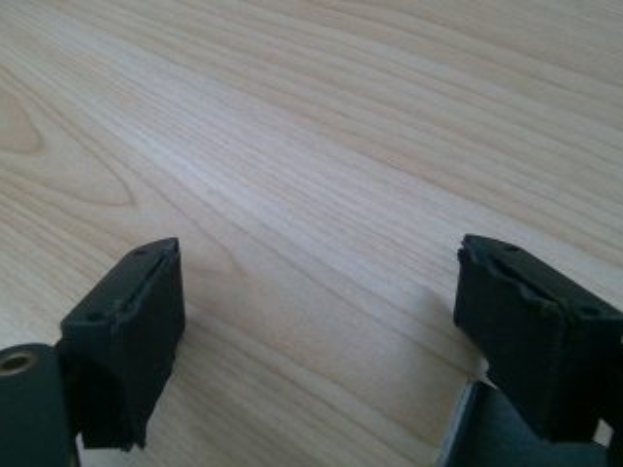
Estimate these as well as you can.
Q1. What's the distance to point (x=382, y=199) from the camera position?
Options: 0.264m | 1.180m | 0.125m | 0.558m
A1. 0.125m

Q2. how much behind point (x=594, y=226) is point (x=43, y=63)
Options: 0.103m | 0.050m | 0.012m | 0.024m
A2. 0.024m

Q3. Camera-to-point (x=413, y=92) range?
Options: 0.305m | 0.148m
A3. 0.148m

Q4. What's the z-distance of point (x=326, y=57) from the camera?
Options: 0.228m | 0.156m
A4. 0.156m

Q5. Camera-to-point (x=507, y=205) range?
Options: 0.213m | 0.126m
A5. 0.126m

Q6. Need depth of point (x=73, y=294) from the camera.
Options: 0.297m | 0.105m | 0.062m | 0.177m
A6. 0.105m

